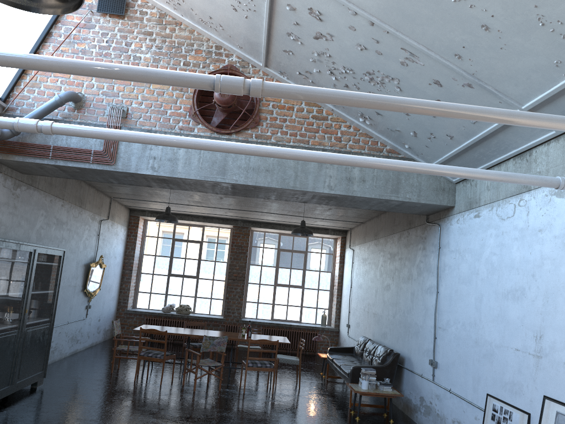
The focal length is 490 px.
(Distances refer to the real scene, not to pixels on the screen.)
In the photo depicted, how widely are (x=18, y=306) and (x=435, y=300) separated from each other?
20.6ft

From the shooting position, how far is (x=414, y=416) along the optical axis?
811cm

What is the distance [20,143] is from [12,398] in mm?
3750

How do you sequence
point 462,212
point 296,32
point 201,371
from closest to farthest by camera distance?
1. point 296,32
2. point 462,212
3. point 201,371

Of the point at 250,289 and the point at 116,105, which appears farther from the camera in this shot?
the point at 250,289

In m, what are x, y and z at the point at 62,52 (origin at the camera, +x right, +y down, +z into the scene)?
(-3.31, -2.40, 7.34)

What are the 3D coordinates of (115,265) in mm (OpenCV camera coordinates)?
(-4826, 1550, 14101)

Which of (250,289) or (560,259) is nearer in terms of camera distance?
(560,259)

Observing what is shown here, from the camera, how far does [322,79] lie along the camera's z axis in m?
6.72

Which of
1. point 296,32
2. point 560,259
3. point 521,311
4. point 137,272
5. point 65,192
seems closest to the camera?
point 560,259

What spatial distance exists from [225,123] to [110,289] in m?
8.22

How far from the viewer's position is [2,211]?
7.50 metres

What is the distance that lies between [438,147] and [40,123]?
4905 millimetres

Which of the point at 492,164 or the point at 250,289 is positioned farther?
the point at 250,289

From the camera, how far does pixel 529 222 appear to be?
17.4 ft

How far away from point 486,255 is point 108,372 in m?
7.43

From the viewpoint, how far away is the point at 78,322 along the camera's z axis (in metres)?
11.5

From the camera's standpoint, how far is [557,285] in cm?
473

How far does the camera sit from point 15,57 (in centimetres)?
262

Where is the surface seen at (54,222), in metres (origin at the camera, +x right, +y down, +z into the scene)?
(-4.43, 0.21, 9.49)

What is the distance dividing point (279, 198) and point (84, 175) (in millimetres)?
3079

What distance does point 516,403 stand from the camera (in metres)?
5.22

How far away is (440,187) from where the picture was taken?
7355mm
